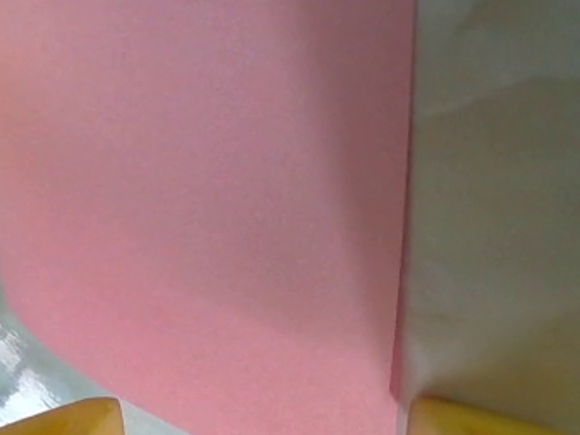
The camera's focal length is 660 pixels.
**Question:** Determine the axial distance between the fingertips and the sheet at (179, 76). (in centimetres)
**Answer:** ~1.5 centimetres

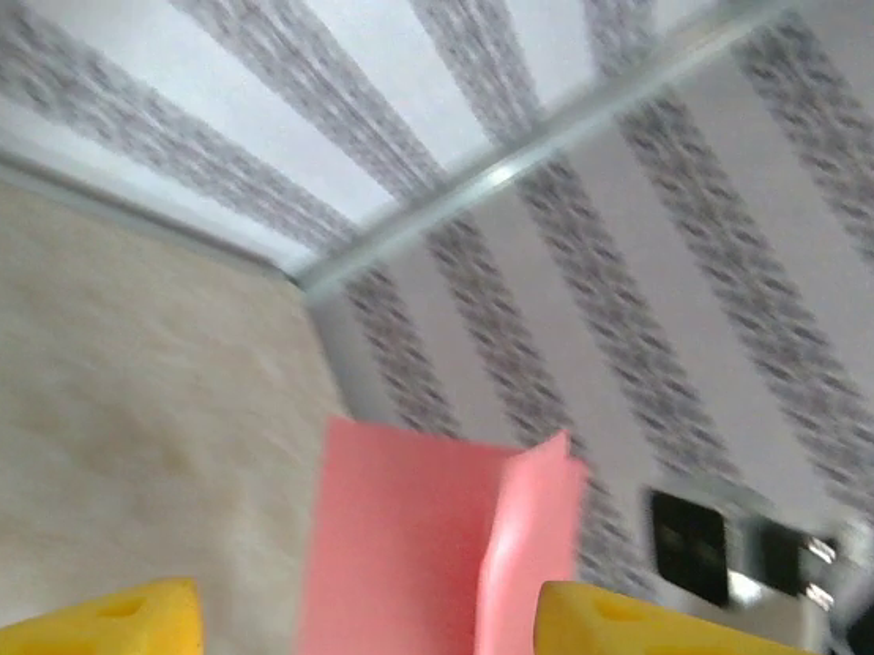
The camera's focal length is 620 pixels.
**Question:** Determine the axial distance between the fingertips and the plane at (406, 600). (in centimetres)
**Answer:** ~7.0 centimetres

